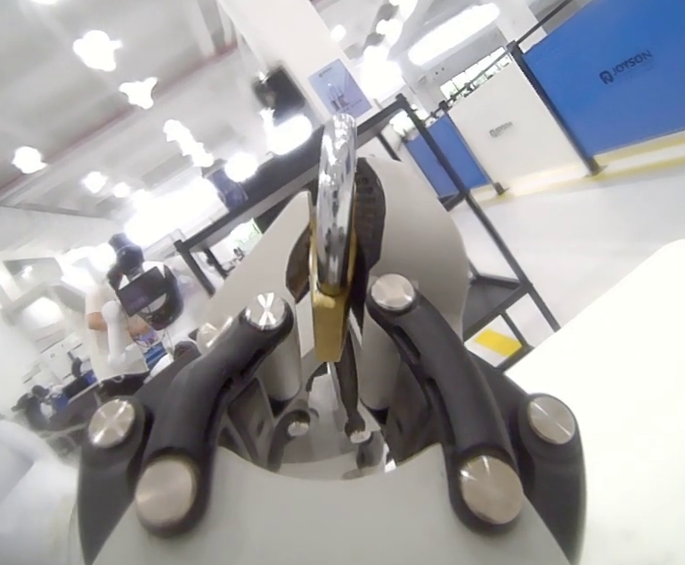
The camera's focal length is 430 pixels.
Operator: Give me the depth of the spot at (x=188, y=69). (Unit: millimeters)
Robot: 5137 millimeters
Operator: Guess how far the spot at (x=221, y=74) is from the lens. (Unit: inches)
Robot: 215.5 inches
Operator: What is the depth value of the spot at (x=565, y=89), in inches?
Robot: 105.0 inches
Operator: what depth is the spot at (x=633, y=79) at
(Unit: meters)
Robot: 2.215 meters
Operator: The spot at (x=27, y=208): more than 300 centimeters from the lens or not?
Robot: yep
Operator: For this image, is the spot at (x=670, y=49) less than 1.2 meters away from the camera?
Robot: nope
